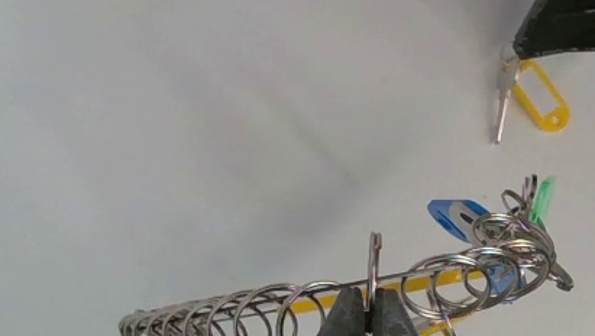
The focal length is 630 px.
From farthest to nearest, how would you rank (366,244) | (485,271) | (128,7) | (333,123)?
(128,7)
(333,123)
(366,244)
(485,271)

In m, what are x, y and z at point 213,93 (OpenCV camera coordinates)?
(-0.051, -0.045, 0.405)

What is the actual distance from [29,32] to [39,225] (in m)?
0.130

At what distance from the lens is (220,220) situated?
14.98 inches

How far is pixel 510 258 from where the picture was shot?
0.144m

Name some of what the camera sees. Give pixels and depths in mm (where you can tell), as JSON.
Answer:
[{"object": "blue key", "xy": [455, 217]}, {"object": "yellow-headed key", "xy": [542, 103], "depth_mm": 366}, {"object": "green key", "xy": [542, 197]}, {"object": "keyring", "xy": [223, 328]}]

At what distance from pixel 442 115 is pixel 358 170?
0.061m

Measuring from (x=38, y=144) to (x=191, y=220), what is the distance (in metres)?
0.113

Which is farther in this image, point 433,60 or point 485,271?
point 433,60

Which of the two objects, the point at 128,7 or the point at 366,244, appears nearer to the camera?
the point at 366,244

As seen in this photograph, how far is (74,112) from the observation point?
418mm

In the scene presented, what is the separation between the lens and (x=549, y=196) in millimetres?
344

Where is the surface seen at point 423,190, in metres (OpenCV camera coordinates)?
(0.075, 0.013, 0.364)

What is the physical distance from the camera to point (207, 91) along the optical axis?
40.6cm

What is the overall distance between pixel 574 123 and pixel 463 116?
2.59 inches

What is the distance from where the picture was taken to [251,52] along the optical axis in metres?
0.409

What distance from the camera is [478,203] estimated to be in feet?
1.163

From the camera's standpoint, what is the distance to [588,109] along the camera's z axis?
0.361 m
